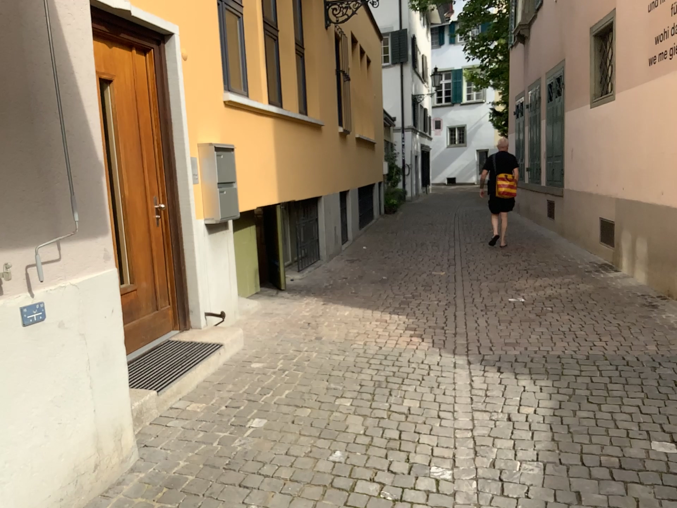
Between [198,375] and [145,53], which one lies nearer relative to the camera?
[198,375]

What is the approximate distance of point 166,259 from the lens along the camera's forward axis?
4.41 metres

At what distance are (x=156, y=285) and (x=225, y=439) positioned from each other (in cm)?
164

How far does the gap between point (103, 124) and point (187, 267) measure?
133 centimetres

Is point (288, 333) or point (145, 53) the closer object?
point (145, 53)

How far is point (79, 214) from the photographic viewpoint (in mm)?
2484

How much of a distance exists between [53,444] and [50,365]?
1.07ft

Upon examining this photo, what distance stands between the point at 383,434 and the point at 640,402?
157 cm

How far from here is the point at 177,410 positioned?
3391 millimetres

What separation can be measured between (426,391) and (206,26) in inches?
139

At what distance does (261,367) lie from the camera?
4117mm

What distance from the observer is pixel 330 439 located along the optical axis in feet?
10.2

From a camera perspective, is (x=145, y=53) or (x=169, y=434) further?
(x=145, y=53)

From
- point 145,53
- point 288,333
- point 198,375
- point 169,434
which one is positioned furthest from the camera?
point 288,333

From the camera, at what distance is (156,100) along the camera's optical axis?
4.29 meters

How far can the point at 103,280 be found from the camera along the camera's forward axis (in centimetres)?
257

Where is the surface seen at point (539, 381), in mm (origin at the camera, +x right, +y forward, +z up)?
(1396, 3820, -856)

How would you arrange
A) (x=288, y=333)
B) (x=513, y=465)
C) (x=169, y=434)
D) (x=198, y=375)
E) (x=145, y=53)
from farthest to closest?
(x=288, y=333) → (x=145, y=53) → (x=198, y=375) → (x=169, y=434) → (x=513, y=465)

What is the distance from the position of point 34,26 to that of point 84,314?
1197 mm

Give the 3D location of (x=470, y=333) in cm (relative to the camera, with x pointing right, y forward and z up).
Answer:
(120, 493, -69)

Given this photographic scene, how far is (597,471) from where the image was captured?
268 centimetres

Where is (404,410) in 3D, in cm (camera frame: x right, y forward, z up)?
(44, 347, -96)

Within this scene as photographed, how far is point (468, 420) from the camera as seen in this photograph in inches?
130
